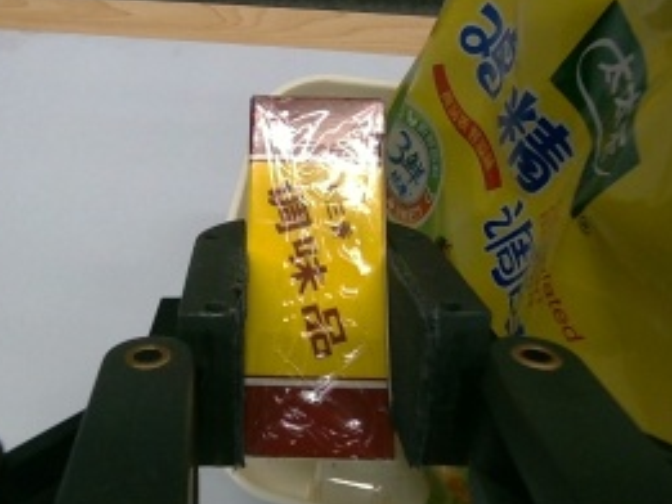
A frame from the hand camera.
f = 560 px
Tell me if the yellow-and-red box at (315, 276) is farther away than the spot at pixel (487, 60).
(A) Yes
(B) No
B
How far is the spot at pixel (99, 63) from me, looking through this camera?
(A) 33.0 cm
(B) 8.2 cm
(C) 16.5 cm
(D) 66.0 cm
A
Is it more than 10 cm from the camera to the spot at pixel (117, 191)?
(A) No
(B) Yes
B
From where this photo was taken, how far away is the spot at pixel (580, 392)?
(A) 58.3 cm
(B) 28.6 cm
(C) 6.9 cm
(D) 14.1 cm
C
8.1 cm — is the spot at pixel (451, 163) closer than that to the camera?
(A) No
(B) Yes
A
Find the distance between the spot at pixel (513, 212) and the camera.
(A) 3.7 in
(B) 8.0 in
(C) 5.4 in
C
